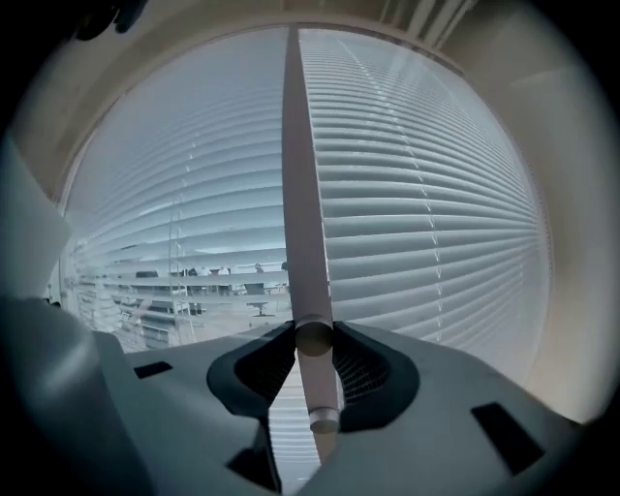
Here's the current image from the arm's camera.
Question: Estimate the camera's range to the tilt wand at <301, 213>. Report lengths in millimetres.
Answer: about 111 millimetres

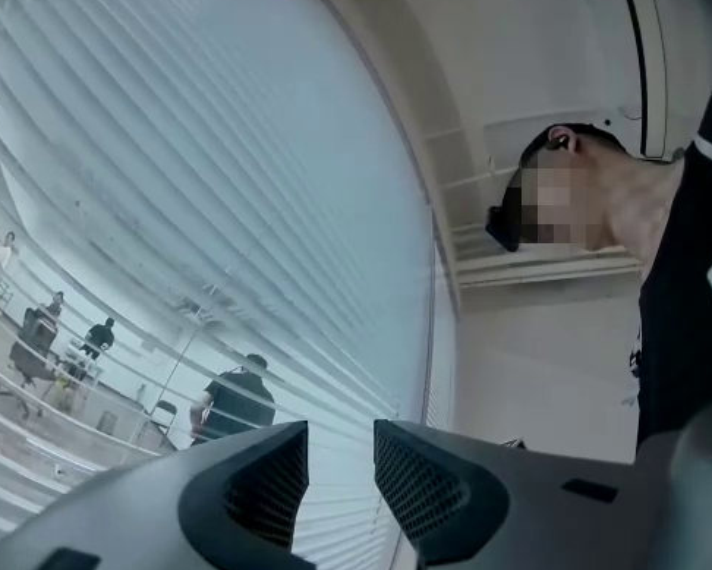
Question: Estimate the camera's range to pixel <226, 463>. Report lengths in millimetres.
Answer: about 46 millimetres

